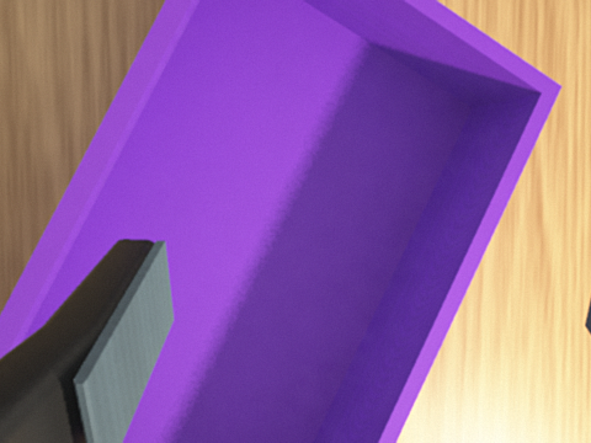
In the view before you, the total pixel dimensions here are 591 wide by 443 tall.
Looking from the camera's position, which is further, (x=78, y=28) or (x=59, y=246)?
(x=78, y=28)

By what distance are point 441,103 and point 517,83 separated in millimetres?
47

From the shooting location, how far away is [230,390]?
257 millimetres

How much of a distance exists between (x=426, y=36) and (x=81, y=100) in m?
0.135

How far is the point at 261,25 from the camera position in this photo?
0.820ft

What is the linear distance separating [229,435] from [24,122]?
0.493 ft

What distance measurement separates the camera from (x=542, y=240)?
0.294m

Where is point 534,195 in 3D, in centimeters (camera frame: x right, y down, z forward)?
(11.8, -1.3, 29.2)

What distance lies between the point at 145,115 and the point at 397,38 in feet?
0.346

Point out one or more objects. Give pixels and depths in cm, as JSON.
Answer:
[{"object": "bin", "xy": [294, 208], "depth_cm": 25.9}]

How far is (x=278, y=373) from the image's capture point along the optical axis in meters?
0.262

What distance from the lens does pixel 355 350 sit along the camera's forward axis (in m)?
0.270

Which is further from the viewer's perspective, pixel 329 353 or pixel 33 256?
pixel 329 353

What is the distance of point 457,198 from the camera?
0.250 metres

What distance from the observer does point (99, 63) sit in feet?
0.783

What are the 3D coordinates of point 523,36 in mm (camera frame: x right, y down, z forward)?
(109, -89, 284)

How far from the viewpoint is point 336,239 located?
26.4 cm
